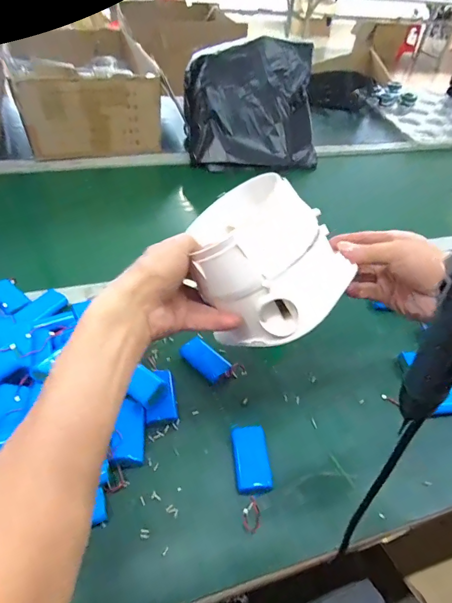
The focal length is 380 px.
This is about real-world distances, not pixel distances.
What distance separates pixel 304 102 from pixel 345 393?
0.76 m

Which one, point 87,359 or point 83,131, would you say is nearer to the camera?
point 87,359

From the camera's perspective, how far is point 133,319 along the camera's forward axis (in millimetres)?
279

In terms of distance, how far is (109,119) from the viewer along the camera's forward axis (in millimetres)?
834

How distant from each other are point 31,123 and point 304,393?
760mm

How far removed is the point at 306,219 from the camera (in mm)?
342

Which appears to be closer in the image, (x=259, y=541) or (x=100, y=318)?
(x=100, y=318)

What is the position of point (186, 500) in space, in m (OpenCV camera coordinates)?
(-0.041, 0.208, 0.402)

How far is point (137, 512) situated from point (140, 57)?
1026 mm

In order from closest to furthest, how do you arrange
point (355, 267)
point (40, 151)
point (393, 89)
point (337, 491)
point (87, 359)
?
point (87, 359) < point (355, 267) < point (337, 491) < point (40, 151) < point (393, 89)

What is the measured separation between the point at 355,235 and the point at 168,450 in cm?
31.3

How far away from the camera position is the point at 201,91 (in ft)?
2.87

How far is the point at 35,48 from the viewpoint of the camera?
100.1 centimetres

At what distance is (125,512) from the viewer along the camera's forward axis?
1.252ft

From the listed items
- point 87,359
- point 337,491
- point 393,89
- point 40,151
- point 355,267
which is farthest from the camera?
point 393,89

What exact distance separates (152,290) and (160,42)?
1.41 meters

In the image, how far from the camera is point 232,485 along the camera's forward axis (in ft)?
1.36

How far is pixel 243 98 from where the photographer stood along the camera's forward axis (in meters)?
0.89

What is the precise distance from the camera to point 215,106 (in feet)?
2.87

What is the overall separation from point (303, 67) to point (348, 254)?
761mm

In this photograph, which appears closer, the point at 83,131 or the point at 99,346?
the point at 99,346

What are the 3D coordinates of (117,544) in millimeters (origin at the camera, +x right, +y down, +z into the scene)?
(-101, 227, 359)

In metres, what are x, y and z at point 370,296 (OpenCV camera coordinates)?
(0.139, -0.005, 0.370)
